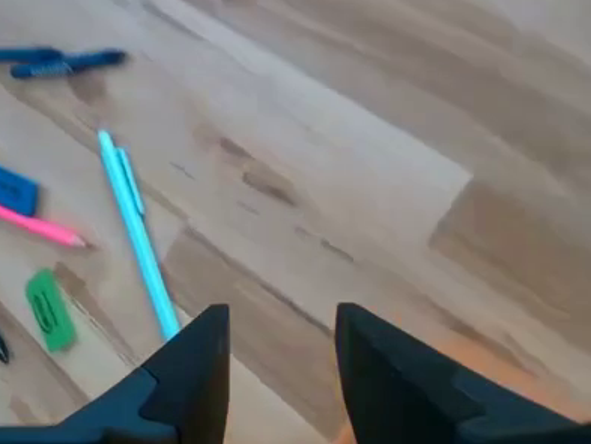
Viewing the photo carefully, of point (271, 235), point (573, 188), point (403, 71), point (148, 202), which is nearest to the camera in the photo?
point (573, 188)

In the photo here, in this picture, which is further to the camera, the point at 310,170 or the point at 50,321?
the point at 50,321

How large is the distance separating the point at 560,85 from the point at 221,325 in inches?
6.44

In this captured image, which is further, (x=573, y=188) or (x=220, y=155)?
(x=220, y=155)

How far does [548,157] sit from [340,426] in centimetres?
14.1

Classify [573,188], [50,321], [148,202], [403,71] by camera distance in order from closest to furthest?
1. [573,188]
2. [403,71]
3. [148,202]
4. [50,321]

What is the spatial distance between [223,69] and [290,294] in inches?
4.48

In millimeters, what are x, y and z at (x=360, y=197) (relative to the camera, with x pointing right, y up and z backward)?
(27, 10, -217)

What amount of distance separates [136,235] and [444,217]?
154mm

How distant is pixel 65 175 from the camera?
27.8 cm

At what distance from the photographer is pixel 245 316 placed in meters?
0.238

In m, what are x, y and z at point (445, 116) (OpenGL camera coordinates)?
(0.059, 0.042, -0.204)

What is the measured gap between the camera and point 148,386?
6.5cm

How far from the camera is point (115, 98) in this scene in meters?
0.263

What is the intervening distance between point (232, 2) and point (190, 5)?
0.024 metres

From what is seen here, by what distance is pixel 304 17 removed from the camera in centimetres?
22.4

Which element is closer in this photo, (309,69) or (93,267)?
(309,69)

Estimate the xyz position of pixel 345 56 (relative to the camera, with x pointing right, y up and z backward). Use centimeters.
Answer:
(2.1, 7.2, -21.8)

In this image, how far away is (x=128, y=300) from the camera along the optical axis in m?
0.264

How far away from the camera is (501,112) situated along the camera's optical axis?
197 millimetres

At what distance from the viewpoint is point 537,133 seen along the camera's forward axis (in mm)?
193

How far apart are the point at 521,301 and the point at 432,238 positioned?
0.132ft

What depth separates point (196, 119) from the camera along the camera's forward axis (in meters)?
0.245
